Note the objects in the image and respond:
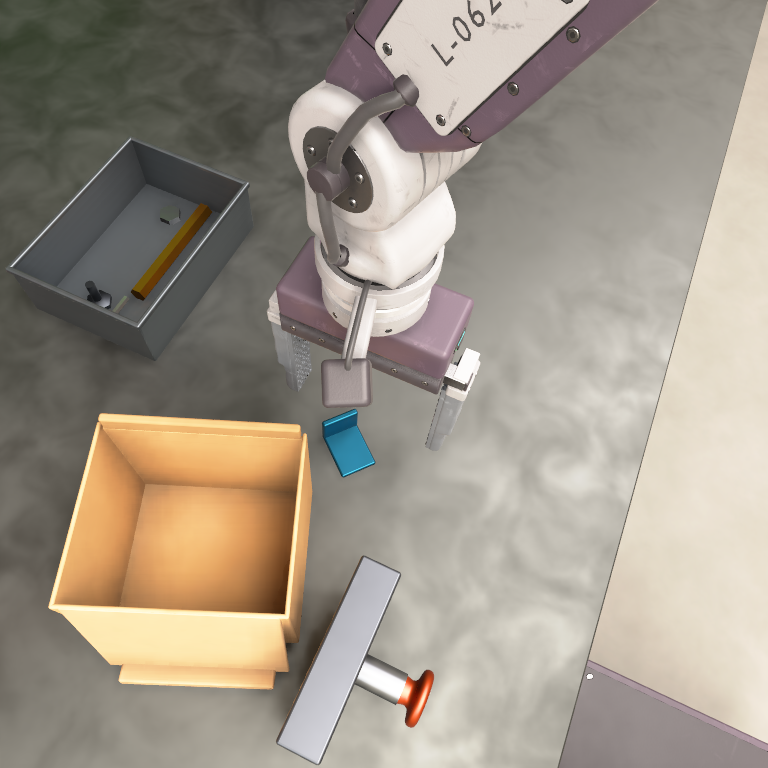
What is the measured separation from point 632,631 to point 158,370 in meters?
1.122

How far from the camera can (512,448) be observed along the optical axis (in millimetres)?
575

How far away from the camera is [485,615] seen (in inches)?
19.99

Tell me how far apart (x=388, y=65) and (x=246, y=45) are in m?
0.683

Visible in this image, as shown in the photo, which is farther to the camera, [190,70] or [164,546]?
[190,70]

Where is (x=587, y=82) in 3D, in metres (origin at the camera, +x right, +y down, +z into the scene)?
(0.255, -0.378, 0.815)

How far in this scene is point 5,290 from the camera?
0.617 m

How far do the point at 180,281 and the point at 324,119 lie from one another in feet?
1.172

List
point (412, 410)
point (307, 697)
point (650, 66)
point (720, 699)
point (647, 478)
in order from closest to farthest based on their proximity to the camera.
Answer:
point (307, 697) → point (412, 410) → point (650, 66) → point (720, 699) → point (647, 478)

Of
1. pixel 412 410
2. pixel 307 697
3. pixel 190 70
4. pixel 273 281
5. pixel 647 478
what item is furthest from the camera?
pixel 647 478

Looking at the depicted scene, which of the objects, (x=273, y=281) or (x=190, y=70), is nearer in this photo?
(x=273, y=281)

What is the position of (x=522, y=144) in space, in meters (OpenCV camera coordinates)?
(0.161, -0.278, 0.755)

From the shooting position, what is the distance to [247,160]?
28.17 inches

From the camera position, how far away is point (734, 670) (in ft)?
4.199

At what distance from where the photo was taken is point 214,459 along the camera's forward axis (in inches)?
18.96

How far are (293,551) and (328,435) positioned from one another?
0.169m

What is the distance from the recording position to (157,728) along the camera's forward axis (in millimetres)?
458

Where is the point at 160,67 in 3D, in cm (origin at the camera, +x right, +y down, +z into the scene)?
(-26.7, -37.8, 77.6)

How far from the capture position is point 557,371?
2.019 feet

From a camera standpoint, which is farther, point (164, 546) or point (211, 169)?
point (211, 169)

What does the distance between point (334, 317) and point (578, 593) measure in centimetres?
31.3

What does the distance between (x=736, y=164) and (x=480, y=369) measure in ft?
5.818

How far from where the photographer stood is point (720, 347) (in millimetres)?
1637
